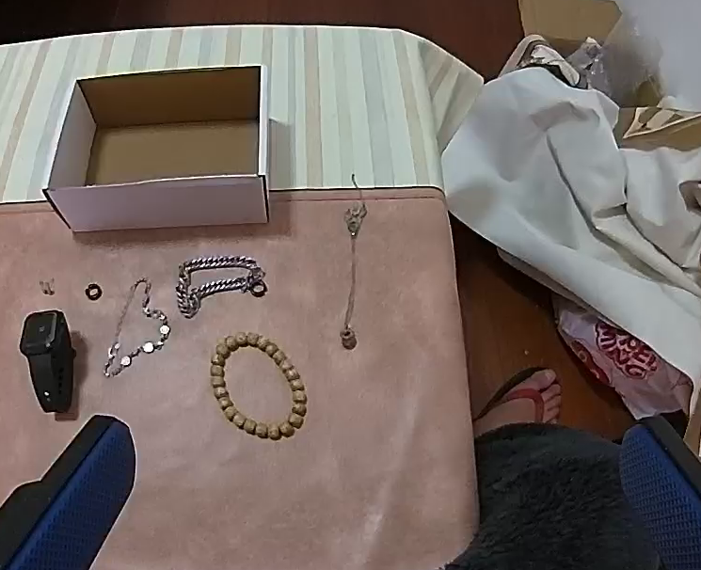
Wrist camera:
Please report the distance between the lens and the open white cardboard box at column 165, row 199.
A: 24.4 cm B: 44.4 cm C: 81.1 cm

B

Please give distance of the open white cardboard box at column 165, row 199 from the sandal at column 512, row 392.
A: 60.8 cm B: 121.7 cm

A

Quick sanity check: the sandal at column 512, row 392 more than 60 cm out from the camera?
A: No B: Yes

B

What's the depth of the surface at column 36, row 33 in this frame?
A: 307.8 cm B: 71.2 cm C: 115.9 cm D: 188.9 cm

C

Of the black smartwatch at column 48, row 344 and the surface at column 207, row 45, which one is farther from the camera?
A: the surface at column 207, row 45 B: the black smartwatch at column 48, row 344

A

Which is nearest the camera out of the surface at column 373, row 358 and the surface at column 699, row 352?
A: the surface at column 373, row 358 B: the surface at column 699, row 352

A

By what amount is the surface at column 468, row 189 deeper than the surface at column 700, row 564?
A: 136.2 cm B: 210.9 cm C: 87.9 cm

C

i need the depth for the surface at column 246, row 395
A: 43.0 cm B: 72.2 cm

A

